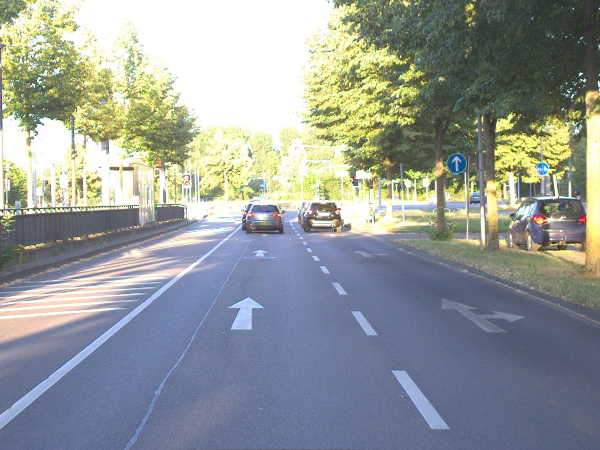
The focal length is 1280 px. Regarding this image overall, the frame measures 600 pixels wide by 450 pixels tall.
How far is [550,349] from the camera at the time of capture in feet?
46.3

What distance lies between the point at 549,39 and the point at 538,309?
6011 mm

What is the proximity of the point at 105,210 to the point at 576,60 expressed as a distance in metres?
20.6

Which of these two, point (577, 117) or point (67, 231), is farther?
point (67, 231)

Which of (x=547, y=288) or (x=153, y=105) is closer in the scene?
(x=547, y=288)

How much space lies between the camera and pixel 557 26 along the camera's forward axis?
2308cm

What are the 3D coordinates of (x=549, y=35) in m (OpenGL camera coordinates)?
(4.45, 3.36, -23.01)

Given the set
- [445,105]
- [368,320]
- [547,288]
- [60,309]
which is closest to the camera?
[368,320]

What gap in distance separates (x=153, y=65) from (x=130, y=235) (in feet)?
31.4

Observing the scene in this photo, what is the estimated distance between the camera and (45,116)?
32.6m

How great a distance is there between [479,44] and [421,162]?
157 feet

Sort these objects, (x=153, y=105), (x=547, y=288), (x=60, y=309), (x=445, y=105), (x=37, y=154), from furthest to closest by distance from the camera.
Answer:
(x=153, y=105) → (x=445, y=105) → (x=37, y=154) → (x=547, y=288) → (x=60, y=309)

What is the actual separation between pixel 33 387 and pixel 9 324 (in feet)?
18.8

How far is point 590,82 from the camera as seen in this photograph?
24415 mm

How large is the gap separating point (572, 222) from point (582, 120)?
1282 cm

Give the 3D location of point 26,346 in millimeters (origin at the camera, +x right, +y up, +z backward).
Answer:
(-2990, -1323, -13991)

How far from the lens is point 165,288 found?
23.3m

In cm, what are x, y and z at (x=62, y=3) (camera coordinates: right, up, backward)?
(-615, 569, -3311)

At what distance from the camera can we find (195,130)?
2455 inches

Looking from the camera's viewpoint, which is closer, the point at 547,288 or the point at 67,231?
the point at 547,288

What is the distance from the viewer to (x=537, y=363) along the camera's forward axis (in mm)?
12926

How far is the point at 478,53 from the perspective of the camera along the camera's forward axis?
22920 millimetres

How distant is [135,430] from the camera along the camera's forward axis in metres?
8.89
